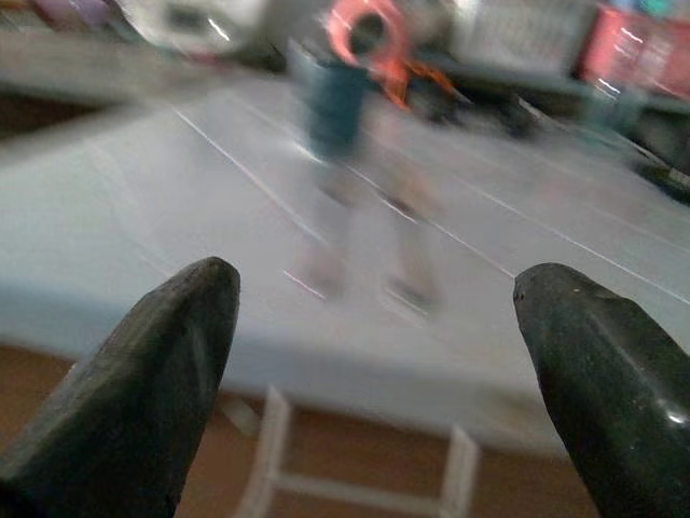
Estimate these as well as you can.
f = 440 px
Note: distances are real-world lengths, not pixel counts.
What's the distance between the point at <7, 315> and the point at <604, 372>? Approximately 27.8 cm
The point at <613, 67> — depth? Approximately 75.5 cm
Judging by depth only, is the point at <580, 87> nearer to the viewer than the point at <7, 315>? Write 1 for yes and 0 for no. 0
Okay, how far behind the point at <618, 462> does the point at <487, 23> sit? Approximately 73.7 cm
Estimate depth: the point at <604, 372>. Approximately 6.9 cm
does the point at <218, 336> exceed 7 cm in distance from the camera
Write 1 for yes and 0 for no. 1
